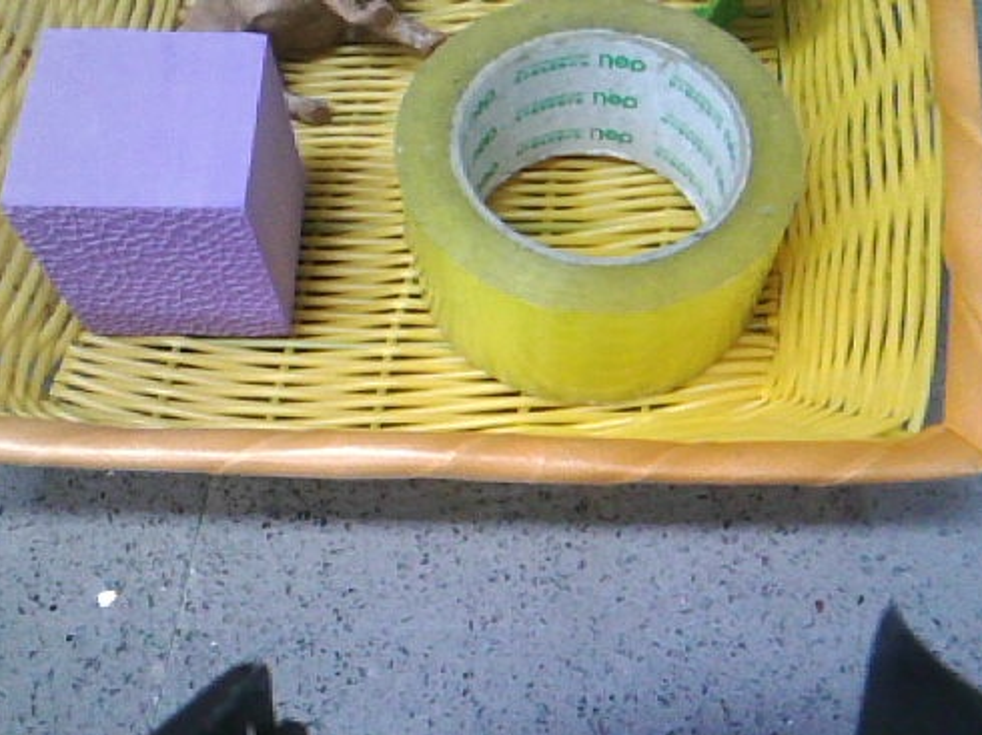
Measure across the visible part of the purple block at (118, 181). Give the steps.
Real span ≈ 8.3 cm
Edges: (7, 180), (303, 185)
Span in the image = √((303 − 7)² + (185 − 180)²) = 296 px
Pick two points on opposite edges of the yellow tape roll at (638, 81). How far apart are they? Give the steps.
Real span ≈ 10.3 cm
Edges: (405, 201), (794, 201)
Span in the image = 794 − 405 = 389 px
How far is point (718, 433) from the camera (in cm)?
25.4
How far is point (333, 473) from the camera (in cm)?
22.4
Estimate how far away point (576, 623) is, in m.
0.271
